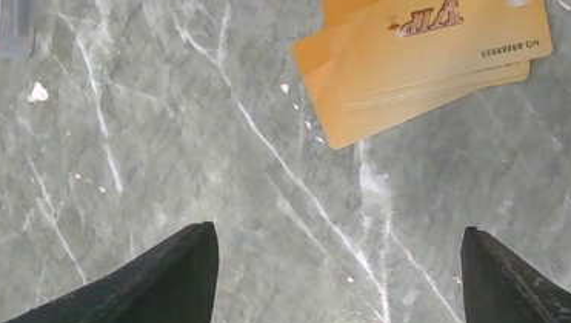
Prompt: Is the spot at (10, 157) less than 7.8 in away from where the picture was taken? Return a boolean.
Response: false

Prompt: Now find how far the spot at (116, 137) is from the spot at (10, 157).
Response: 2.6 in

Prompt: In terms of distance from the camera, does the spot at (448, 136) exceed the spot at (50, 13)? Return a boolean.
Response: false

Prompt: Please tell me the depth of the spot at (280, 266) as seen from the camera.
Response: 12.7 in

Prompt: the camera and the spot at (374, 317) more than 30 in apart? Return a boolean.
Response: false

